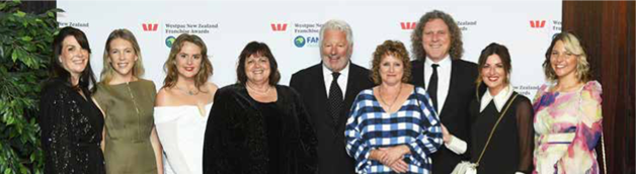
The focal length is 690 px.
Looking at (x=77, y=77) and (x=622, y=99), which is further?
(x=622, y=99)

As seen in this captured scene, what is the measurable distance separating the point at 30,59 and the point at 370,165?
6.36ft

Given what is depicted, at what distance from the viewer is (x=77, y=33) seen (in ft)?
12.2

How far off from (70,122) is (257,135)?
97 centimetres

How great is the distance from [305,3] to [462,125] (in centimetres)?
172

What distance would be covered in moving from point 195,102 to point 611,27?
3021 mm

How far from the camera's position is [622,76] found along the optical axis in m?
4.96

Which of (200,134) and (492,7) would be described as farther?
(492,7)

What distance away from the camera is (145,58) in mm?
5305

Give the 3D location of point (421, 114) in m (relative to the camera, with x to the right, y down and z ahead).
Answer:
(0.57, 0.15, 3.76)

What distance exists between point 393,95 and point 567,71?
101cm

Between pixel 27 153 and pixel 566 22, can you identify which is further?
pixel 566 22

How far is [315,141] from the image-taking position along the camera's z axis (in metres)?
3.93

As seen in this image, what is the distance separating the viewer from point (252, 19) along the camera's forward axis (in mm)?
5262

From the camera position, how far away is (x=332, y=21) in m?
4.29

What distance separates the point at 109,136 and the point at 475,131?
2049 millimetres

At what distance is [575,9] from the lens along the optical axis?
5.05 m

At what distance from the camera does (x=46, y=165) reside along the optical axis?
358 cm

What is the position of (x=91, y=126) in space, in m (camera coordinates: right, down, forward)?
(-1.21, 0.21, 3.67)

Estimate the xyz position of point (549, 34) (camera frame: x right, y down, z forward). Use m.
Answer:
(1.72, -0.39, 5.11)

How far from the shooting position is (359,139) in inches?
149
